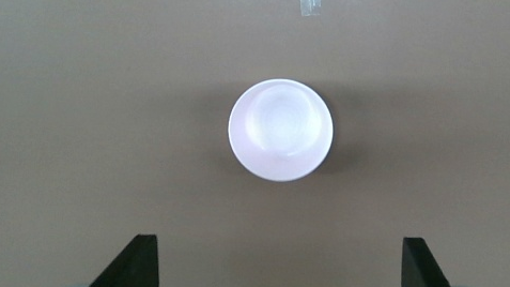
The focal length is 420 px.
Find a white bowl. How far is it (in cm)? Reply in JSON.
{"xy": [279, 120], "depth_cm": 51.5}
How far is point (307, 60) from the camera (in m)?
0.51
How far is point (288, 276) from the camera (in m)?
0.55
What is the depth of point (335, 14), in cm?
49.7
